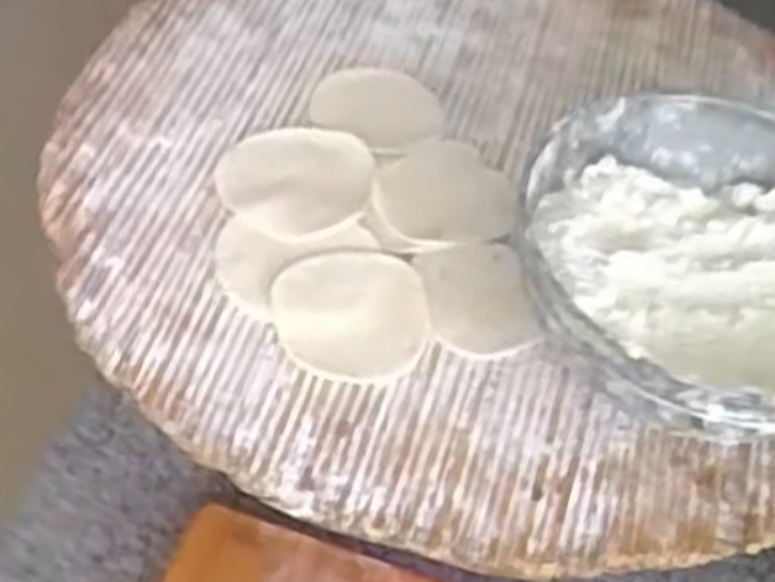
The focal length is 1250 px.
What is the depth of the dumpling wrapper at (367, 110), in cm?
65.2
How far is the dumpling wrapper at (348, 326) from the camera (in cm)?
55.5
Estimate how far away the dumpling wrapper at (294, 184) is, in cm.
60.0
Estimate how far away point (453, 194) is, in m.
0.601
